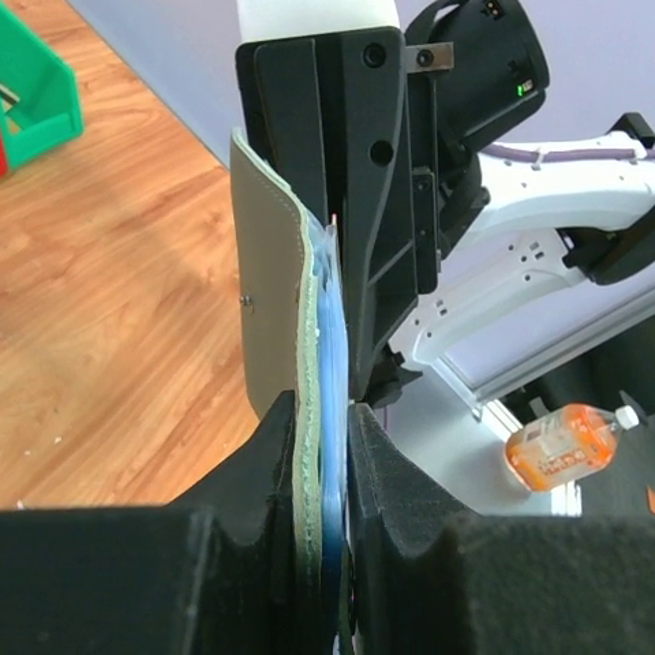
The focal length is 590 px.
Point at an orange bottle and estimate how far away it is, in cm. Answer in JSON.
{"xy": [562, 446], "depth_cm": 88.7}
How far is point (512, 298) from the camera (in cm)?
56.1
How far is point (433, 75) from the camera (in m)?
0.224
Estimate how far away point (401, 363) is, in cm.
60.6
